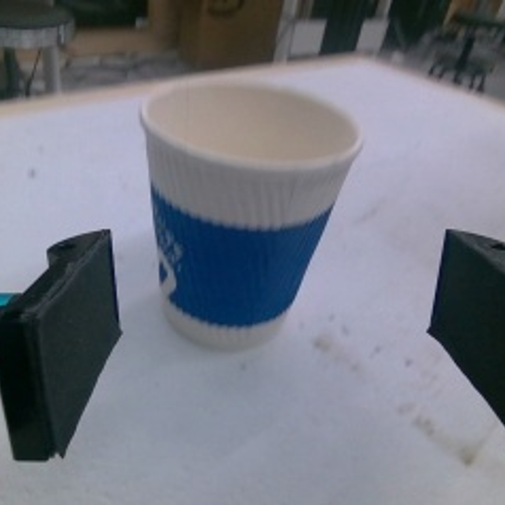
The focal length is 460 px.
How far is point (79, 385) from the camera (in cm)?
8.4
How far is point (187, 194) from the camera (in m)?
0.144
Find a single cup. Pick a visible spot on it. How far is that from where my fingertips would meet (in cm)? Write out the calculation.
Where the fingertips would meet: at (274, 285), depth ≈ 11.4 cm
Single cup: at (249, 213), depth ≈ 14.1 cm
Forward = object depth - fingertip depth = 14.1 - 11.4 = 2.7 cm
Right of the fingertips ≈ -0.5 cm
Down from the fingertips ≈ -2.0 cm
Straight-line distance = √(forward² + right² + down²) = √(2.7² + (-0.5)² + (-2.0)²) = 3.4 cm
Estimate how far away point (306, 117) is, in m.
0.184
